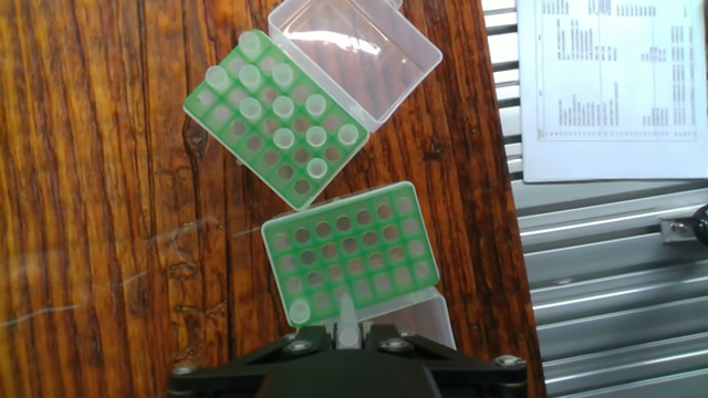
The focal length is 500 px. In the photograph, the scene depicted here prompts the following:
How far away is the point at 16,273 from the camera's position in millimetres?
497

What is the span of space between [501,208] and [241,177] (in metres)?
0.277

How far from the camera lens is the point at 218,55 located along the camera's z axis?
0.519 metres

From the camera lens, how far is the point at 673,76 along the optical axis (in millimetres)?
556

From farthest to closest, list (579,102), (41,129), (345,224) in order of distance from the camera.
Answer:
1. (579,102)
2. (41,129)
3. (345,224)

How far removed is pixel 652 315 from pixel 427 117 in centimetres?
32.8

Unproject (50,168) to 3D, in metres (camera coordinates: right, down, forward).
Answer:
(-0.308, -0.026, 0.503)

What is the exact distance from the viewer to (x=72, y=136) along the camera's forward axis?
0.506 meters

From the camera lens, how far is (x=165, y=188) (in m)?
0.512

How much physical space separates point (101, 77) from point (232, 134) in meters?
0.218

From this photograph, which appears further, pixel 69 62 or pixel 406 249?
pixel 69 62

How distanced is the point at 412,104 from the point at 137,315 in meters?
0.356

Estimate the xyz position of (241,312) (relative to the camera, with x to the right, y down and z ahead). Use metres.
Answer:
(-0.119, 0.121, 0.513)

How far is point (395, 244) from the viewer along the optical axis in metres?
0.392

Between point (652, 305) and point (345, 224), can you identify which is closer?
point (345, 224)

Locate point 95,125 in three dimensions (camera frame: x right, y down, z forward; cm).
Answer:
(-26.5, -7.0, 50.8)

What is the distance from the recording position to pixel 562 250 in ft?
1.784

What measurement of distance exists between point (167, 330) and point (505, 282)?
353 millimetres

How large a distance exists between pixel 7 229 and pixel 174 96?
0.210 meters

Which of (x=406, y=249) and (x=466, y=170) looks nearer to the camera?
(x=406, y=249)

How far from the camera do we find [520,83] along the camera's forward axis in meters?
0.543

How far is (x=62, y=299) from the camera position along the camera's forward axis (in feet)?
1.641

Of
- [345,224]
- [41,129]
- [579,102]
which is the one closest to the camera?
[345,224]
